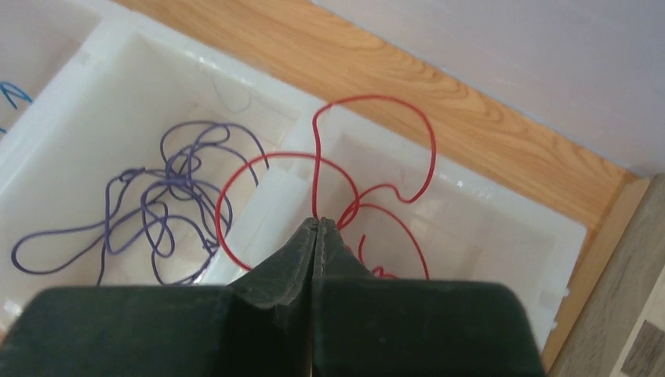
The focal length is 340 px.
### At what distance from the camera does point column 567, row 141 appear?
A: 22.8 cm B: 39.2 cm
A: 22.8 cm

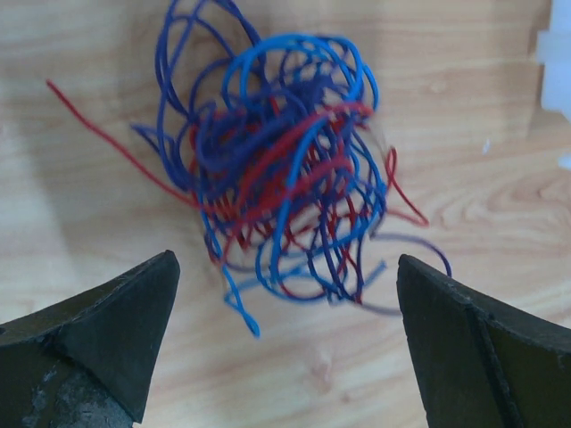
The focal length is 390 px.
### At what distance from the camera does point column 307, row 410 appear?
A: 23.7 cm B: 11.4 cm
A: 23.7 cm

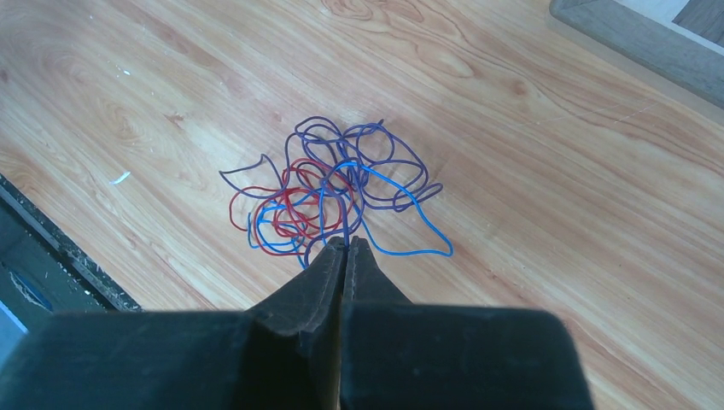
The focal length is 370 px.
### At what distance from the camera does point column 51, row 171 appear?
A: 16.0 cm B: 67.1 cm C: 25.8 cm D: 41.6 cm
D: 41.6 cm

